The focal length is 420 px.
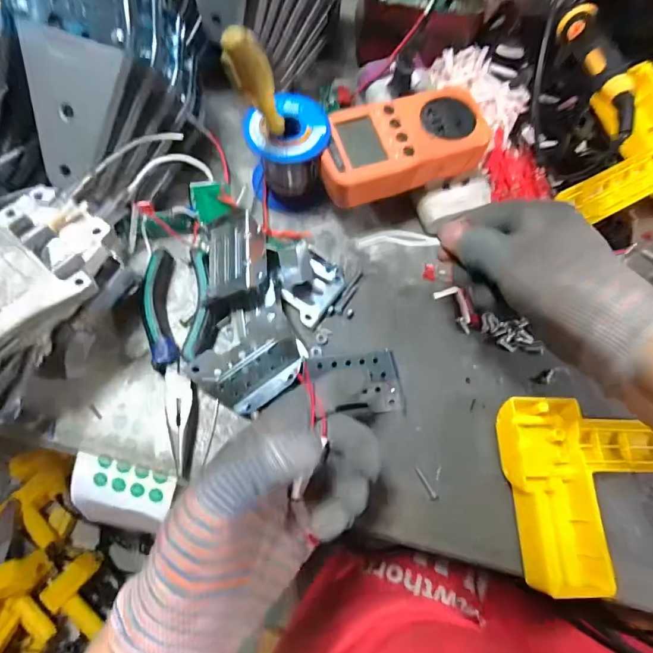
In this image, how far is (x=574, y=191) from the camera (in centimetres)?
32.6

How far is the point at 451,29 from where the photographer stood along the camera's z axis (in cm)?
37.8

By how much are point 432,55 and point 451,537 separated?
41.5 cm

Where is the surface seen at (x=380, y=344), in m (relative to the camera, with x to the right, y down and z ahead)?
(0.041, 0.013, 0.316)

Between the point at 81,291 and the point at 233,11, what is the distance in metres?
0.23

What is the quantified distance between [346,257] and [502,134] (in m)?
0.17

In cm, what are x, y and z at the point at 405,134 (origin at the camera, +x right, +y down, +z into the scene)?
(5.8, -14.1, 30.7)

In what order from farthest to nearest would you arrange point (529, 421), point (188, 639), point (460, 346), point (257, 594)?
point (460, 346) > point (529, 421) > point (257, 594) > point (188, 639)

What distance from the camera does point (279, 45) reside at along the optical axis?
0.34 metres

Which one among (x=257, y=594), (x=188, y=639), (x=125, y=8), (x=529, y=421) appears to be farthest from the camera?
(x=529, y=421)

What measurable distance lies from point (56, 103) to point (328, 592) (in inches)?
18.80

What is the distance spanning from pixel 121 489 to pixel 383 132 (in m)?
0.31

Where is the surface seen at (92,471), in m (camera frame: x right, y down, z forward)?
(-0.157, 0.097, 0.280)

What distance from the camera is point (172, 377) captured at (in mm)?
285

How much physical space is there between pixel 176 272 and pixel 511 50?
393 mm

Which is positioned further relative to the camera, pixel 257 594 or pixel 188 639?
pixel 257 594

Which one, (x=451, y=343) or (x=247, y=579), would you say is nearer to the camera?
(x=247, y=579)

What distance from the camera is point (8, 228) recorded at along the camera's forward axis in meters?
0.24

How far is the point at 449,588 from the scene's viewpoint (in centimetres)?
42.4

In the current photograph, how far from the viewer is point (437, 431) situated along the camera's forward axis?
0.30 meters

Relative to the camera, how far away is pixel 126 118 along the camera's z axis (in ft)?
0.91

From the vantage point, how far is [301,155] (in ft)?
0.99

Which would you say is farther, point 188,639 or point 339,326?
point 339,326
